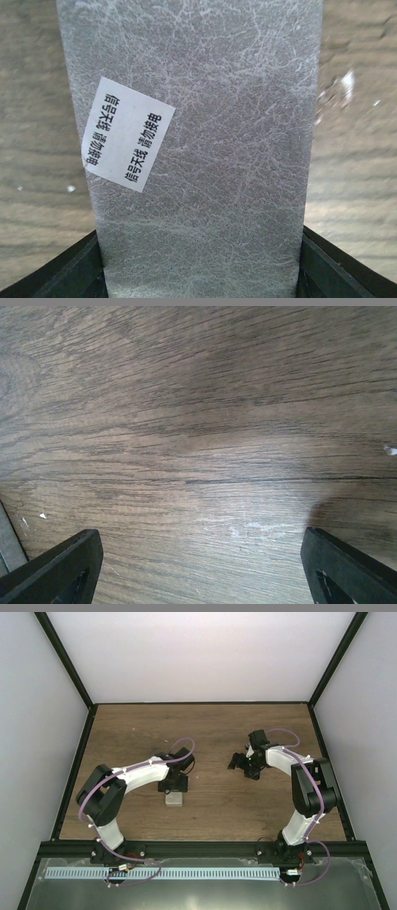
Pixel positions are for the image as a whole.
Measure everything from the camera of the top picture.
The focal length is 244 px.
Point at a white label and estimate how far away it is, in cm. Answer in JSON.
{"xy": [127, 134], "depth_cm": 6.4}
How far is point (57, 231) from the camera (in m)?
0.121
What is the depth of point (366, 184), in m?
0.109
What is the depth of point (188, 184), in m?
0.068
